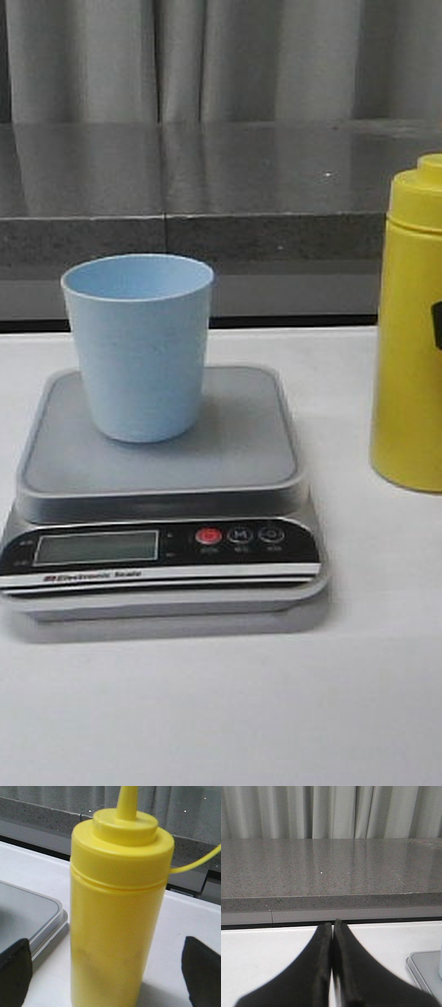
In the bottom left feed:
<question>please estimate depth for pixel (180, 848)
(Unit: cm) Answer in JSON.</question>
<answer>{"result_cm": 35.2}</answer>
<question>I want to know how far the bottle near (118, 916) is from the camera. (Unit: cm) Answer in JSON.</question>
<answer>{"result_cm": 13.0}</answer>
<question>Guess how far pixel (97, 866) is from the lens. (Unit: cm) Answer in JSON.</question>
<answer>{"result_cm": 11.9}</answer>
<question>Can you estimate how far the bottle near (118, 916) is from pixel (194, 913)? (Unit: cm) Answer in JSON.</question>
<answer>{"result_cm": 25.4}</answer>
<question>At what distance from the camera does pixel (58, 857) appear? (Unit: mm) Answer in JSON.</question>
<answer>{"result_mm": 477}</answer>
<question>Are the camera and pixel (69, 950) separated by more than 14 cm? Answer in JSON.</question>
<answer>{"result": true}</answer>
